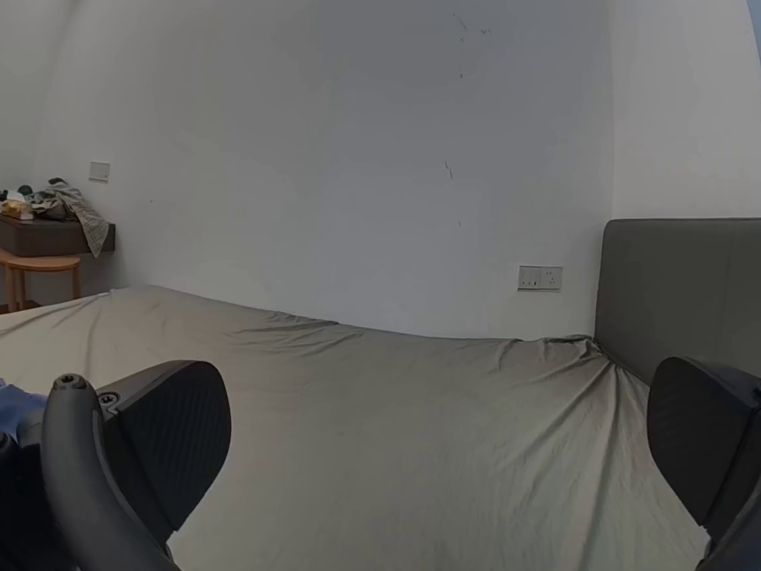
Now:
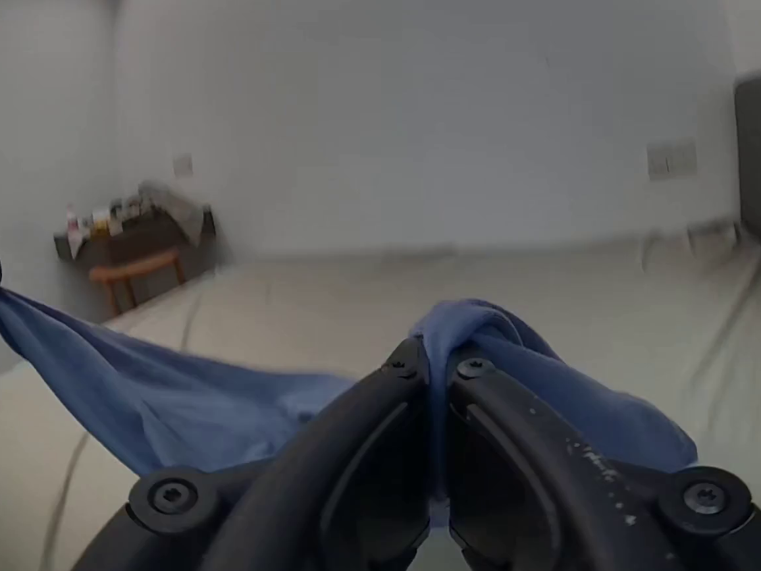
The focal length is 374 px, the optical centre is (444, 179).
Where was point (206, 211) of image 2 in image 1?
[111, 225]
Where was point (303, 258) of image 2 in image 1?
[195, 297]
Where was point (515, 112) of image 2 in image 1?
[414, 214]
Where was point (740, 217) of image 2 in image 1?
[593, 334]
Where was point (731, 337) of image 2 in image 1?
[561, 425]
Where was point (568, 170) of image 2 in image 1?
[449, 272]
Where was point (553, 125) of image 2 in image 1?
[443, 232]
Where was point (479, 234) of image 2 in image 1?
[361, 312]
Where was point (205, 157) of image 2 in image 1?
[123, 171]
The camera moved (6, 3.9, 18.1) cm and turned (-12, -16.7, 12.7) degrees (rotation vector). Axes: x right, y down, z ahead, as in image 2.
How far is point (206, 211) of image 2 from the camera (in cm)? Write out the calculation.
Match in image 1: (111, 225)
Lens distortion: too large to triangulate
Depth: about 162.8 cm
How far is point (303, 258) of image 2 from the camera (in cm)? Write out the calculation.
Match in image 1: (195, 297)
Lens distortion: too large to triangulate
Depth: about 146.5 cm
